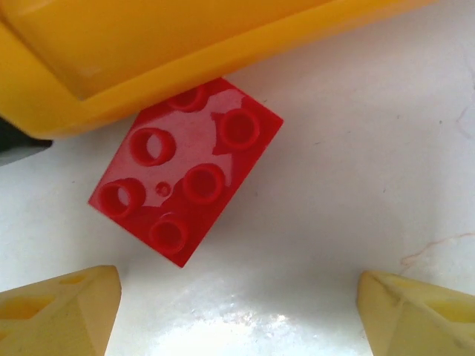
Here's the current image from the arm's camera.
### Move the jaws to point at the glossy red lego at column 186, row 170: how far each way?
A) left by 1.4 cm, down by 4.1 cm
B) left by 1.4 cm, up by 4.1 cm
B) left by 1.4 cm, up by 4.1 cm

